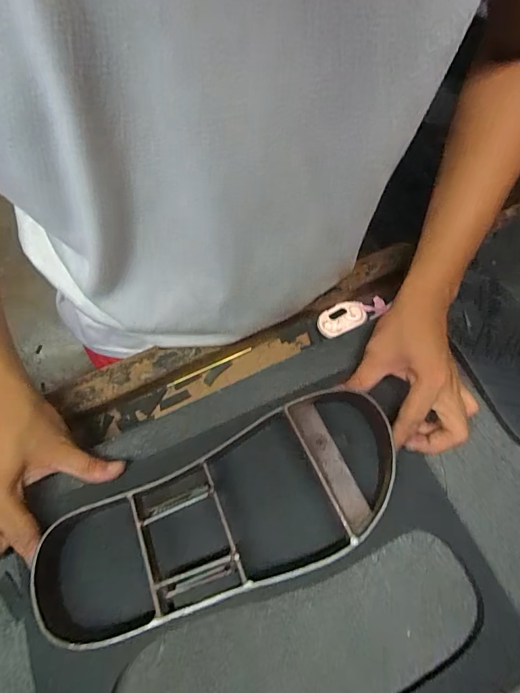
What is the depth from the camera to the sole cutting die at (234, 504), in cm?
30.5
